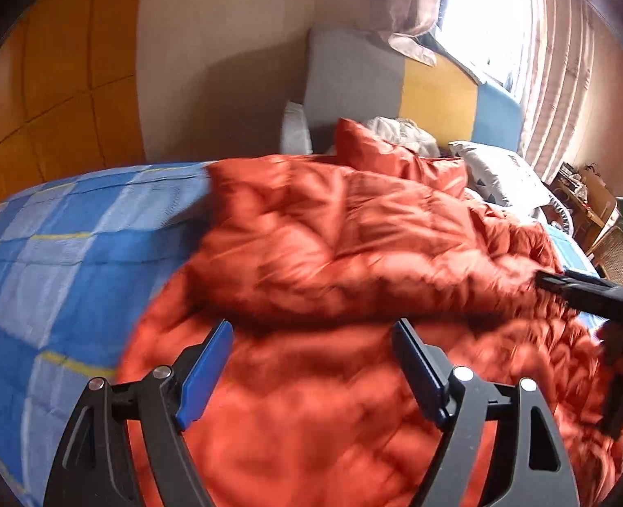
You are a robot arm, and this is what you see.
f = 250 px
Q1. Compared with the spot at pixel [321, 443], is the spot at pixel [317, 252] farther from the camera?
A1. Yes.

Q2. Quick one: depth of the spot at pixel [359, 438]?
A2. 11.1 centimeters.

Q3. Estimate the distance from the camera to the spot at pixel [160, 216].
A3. 25.6 centimeters.

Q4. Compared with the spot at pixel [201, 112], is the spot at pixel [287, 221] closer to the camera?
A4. Yes.

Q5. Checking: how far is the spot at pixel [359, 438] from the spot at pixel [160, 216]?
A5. 29.1 centimeters.

